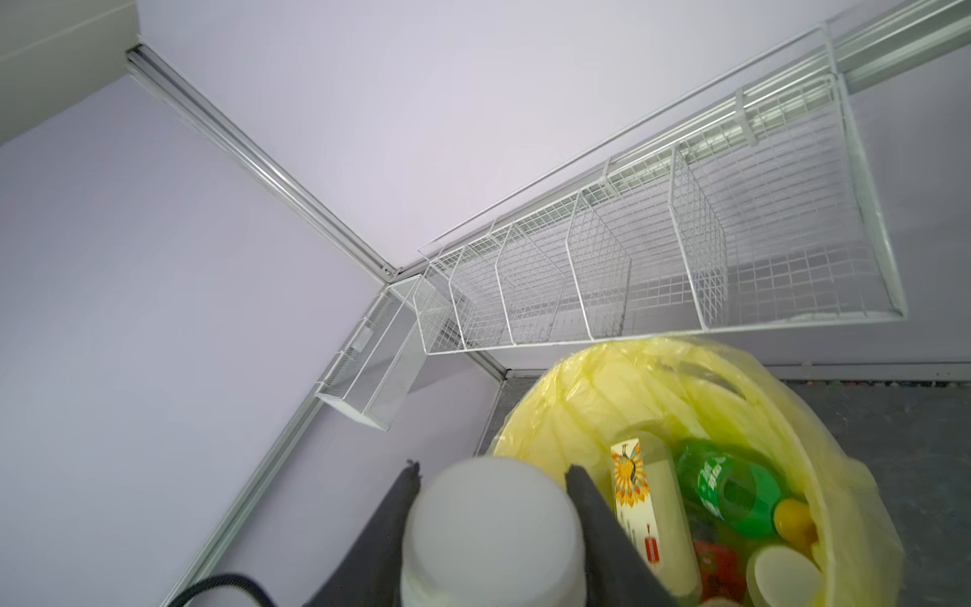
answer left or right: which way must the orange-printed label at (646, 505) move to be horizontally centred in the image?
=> left
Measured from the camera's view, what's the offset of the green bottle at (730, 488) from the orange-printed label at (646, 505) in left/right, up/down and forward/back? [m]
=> right 0.067, up 0.028 and back 0.023
